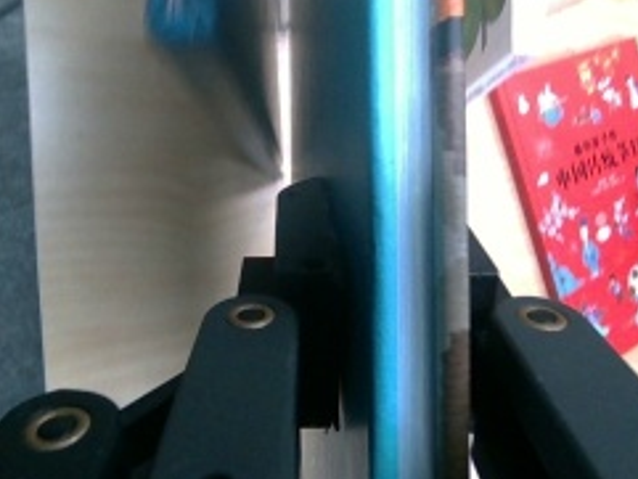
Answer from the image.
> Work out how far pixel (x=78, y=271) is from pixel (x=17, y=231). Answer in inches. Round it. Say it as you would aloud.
twenty-six inches
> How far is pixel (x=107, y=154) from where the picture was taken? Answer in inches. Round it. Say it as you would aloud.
twelve inches
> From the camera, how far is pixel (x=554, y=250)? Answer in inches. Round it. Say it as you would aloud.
eighteen inches
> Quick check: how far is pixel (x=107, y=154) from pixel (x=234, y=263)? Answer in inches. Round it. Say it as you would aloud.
four inches
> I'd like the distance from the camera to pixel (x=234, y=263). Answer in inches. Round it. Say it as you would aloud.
fourteen inches
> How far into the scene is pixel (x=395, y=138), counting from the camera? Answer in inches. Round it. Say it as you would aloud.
three inches
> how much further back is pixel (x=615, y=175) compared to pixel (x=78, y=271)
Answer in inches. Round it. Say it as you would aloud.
seven inches
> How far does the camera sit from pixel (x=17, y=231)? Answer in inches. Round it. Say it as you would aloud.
thirty-four inches
